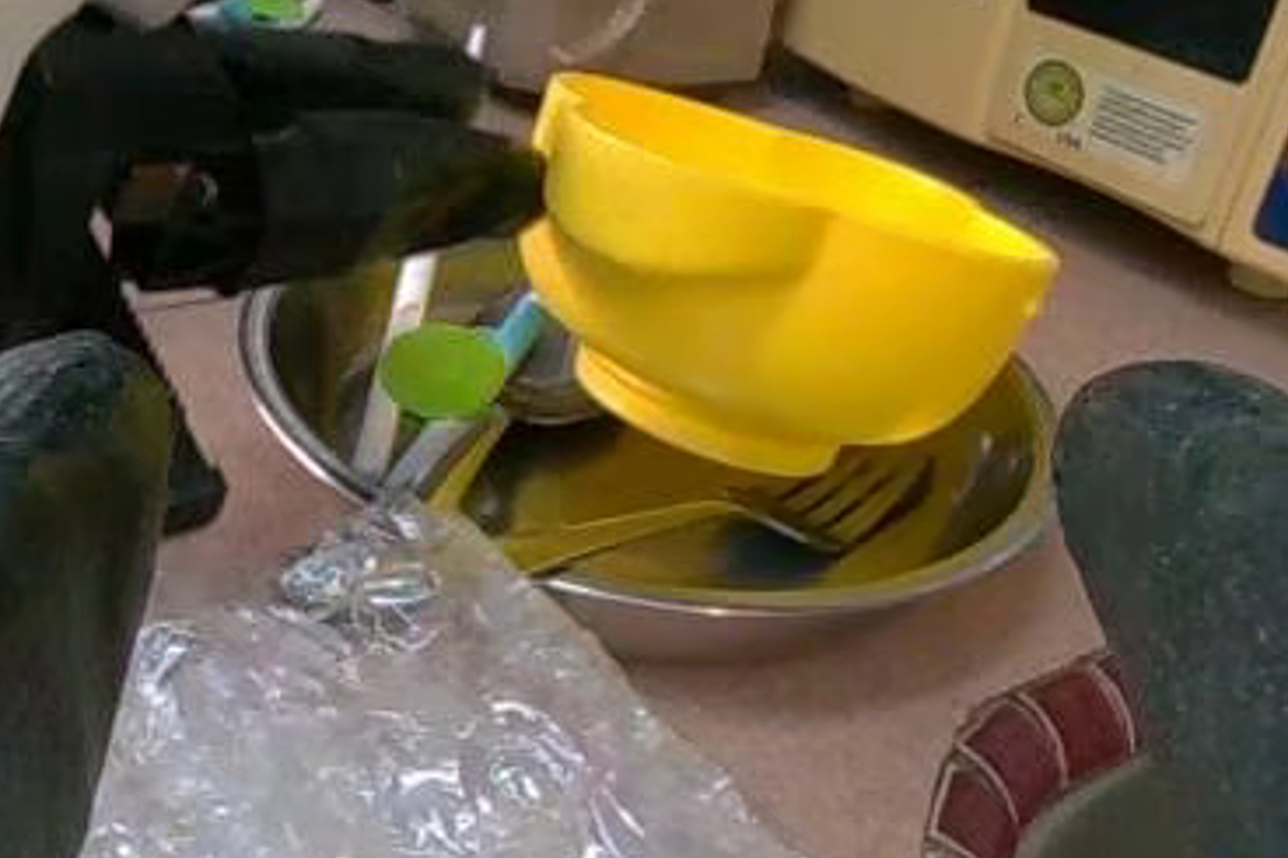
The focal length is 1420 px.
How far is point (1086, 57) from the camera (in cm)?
39.4
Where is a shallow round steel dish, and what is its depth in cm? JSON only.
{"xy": [981, 523], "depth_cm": 25.6}
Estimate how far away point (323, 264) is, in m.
0.213
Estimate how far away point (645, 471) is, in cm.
28.1
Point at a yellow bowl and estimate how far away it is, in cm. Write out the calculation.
Pixel: (778, 295)
Endpoints: (532, 229), (998, 369)
Apparent span = sqrt((998 - 532)^2 + (369 - 229)^2) = 487 px
Physical span ≈ 8.7 cm
Depth = focal length * physical span / apparent span = 1420 * 8.7 / 487 = 25.4 cm
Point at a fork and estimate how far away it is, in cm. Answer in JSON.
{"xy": [834, 513], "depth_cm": 27.5}
